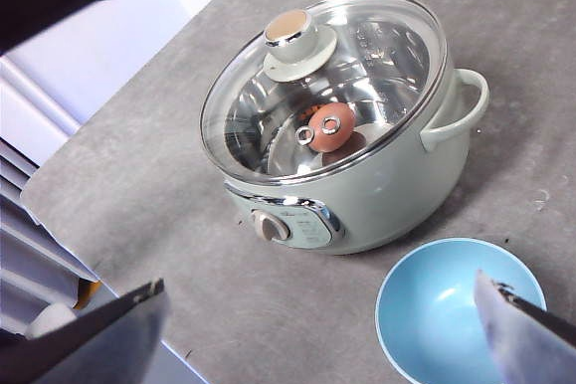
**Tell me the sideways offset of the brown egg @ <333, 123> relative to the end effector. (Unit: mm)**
right by 8

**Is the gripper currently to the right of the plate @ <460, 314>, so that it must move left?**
Nope.

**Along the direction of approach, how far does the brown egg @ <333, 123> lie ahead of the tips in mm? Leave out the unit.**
326

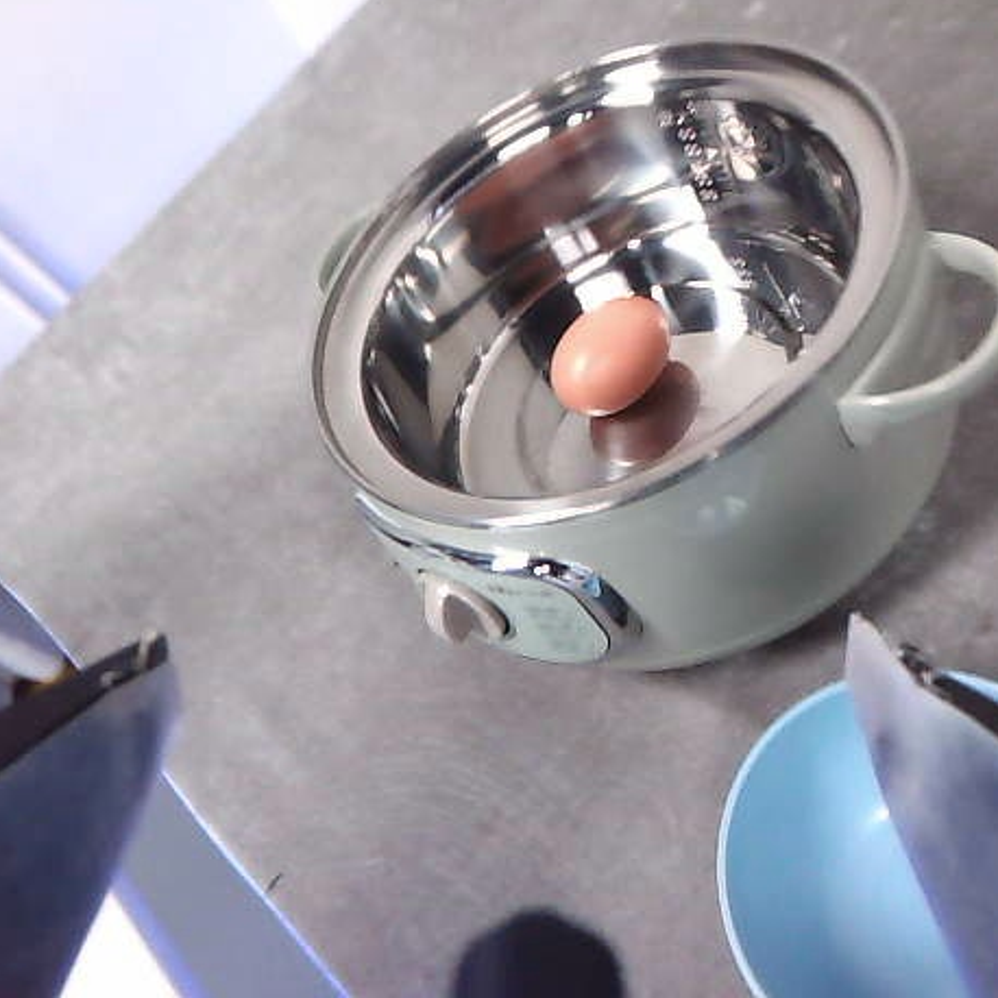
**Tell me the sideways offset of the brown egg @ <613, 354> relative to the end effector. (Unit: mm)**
right by 38

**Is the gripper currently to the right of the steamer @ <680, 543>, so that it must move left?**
Nope.

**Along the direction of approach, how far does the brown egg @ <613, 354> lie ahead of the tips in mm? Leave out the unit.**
279

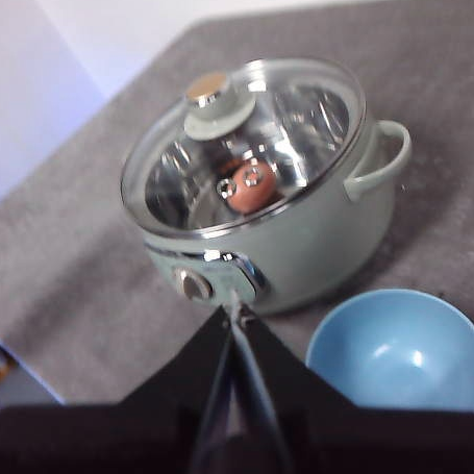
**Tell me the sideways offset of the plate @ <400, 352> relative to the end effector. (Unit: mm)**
right by 128

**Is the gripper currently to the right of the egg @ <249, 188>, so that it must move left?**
Nope.

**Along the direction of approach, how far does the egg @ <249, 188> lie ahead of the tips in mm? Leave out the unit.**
330

